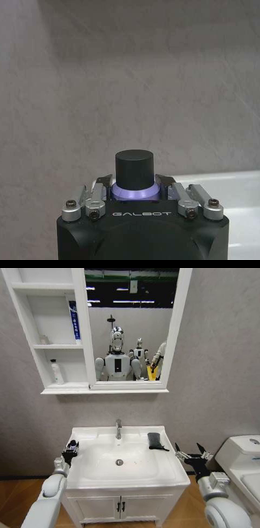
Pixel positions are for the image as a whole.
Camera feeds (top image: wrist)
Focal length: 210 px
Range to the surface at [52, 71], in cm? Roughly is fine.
41

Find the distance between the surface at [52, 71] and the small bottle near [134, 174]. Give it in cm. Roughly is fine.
32

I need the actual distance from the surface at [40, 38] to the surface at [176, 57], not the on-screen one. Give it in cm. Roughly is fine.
26

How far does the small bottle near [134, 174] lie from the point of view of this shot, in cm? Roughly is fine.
18

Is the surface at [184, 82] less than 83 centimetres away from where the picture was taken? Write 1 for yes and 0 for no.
1

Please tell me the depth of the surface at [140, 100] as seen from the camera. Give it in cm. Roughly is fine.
42

